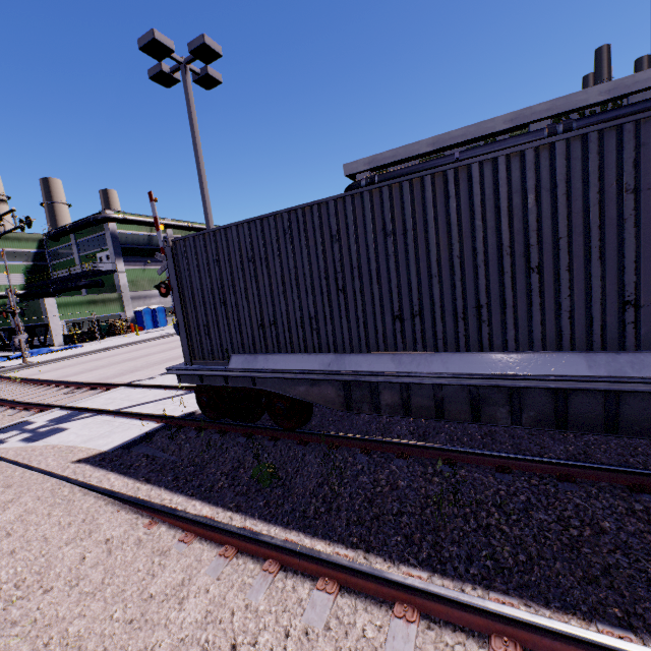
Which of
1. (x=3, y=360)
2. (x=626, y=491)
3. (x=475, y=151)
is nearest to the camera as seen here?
(x=626, y=491)

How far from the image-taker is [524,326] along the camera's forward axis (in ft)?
13.1

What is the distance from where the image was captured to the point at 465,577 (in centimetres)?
299

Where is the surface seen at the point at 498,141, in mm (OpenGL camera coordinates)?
(9199, 9739, -17266)

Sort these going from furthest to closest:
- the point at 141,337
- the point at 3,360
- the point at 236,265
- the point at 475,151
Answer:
the point at 141,337, the point at 3,360, the point at 475,151, the point at 236,265

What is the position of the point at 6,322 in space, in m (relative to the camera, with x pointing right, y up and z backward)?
(-38.33, 0.31, -39.12)

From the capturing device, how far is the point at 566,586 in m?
2.83

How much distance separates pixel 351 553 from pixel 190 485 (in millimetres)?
2890

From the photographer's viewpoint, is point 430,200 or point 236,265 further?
point 236,265

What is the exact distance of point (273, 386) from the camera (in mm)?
5879

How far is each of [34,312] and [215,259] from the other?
4173cm

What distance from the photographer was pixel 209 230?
6074mm

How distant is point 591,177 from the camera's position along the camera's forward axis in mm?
3441

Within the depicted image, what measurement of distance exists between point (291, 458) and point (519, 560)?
3.44 m

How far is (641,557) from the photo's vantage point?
307 cm

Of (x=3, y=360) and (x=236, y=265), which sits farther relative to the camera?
(x=3, y=360)

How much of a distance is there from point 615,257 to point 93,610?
6.36 metres

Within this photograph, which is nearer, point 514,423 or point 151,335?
point 514,423

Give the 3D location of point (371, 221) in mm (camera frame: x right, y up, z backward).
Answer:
(657, 1479, -4617)

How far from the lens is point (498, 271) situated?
4004mm

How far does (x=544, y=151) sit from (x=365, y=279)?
8.32 feet

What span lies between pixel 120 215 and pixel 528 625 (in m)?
48.1

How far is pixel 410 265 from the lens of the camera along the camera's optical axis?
4469mm
